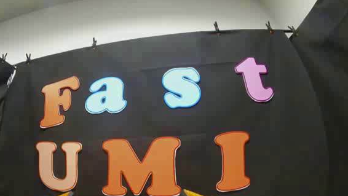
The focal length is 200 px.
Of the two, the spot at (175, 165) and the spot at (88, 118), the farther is the spot at (88, 118).
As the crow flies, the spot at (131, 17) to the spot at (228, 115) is 1932 millimeters.
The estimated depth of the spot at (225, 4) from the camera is 2367 millimeters.
